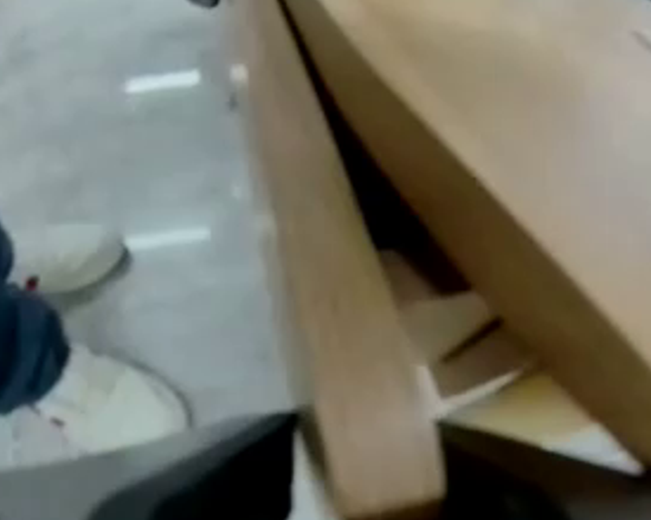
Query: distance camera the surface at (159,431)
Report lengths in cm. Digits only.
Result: 38.2
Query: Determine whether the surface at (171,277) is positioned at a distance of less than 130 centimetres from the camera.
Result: yes
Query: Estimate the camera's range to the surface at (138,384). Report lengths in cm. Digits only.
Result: 40.4
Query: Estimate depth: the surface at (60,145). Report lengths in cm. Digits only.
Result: 63.8
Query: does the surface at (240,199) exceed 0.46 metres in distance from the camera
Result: yes
